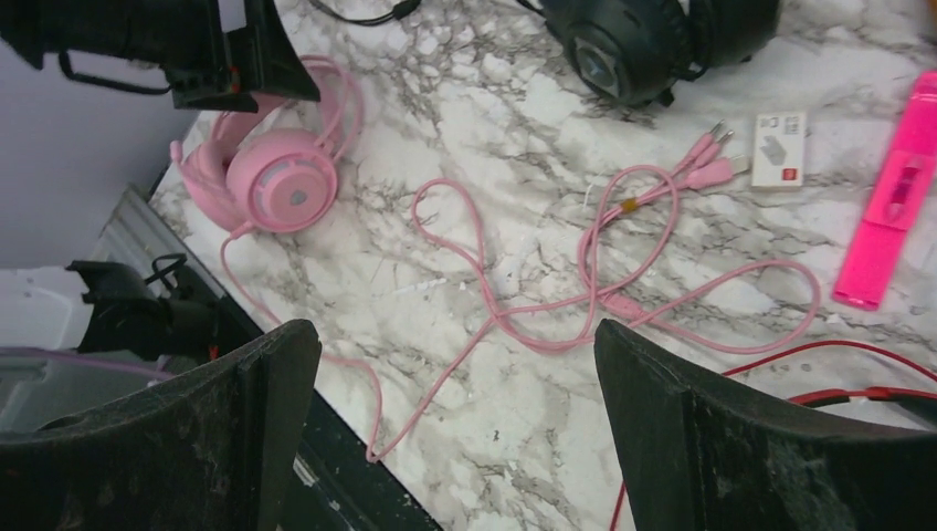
In normalised coordinates running from -1 at the left edge to +1 at the right edge, is the pink headset's horizontal coordinate negative or positive?
Negative.
Would you disagree or agree with calling it a mistake to say the pink headset is left of the gripper from the camera's view?
Disagree.
